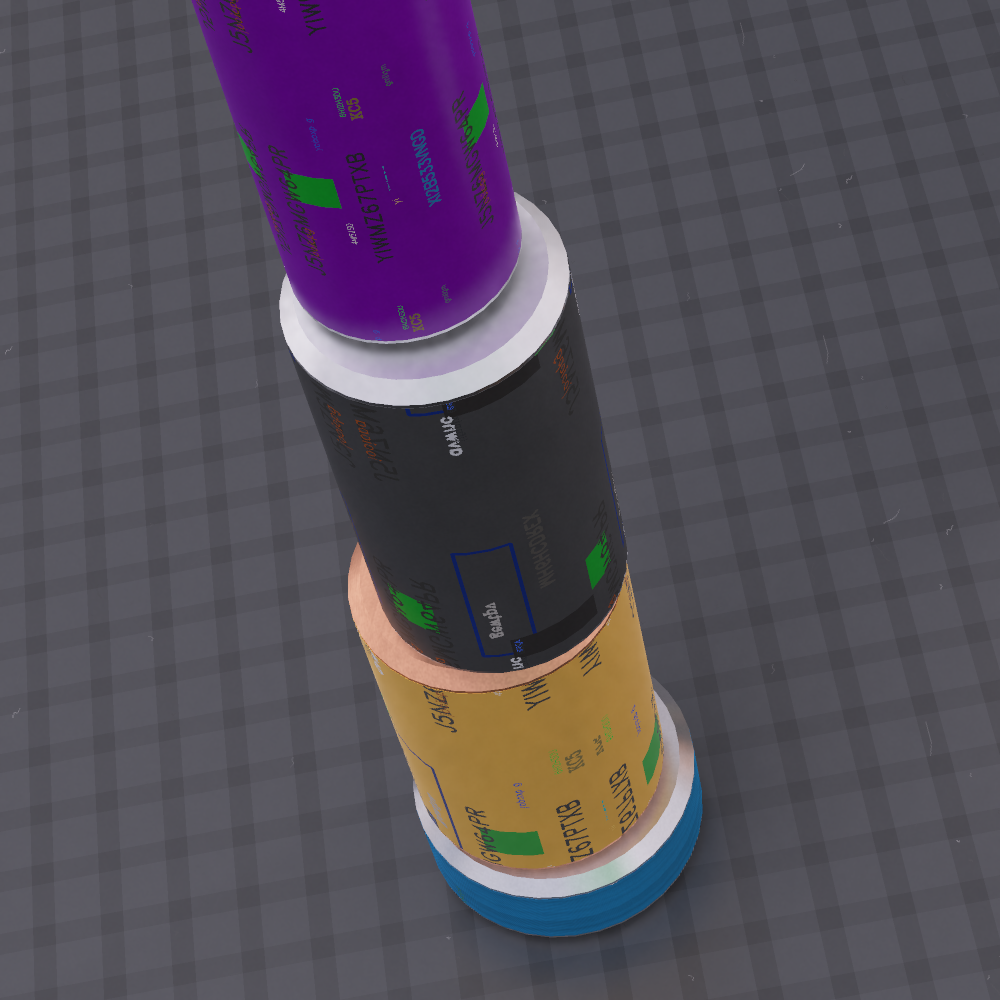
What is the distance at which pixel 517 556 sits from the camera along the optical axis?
60.4cm

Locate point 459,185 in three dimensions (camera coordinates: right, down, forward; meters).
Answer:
(-0.008, -0.065, 0.523)

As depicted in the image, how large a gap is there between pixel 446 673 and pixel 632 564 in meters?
0.19

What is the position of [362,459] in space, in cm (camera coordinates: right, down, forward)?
(-3.1, -0.9, 57.8)

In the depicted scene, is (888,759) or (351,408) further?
(888,759)

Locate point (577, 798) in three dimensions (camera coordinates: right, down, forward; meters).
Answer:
(0.021, 0.083, 0.706)

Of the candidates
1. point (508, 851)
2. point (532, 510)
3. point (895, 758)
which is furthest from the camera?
point (895, 758)

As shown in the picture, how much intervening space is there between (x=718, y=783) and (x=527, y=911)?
0.08 m

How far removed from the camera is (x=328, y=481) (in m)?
0.88

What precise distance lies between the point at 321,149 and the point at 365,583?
7.56 inches

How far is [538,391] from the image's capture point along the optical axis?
565 mm

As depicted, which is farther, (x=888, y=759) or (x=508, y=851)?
(x=888, y=759)

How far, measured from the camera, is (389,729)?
81.5 centimetres

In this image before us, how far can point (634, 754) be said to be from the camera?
71.4cm

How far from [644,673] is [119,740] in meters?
0.21

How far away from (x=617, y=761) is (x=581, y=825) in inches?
0.98

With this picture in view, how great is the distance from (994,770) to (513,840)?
0.16 m

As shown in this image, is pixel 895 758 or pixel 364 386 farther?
pixel 895 758

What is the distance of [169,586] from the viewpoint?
0.86 meters

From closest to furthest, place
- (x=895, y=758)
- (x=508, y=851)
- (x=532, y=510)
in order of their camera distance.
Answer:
(x=532, y=510) → (x=508, y=851) → (x=895, y=758)

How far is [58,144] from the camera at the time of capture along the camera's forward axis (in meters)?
0.99

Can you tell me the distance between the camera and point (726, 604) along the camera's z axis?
0.82 meters

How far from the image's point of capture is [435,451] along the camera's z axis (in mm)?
566
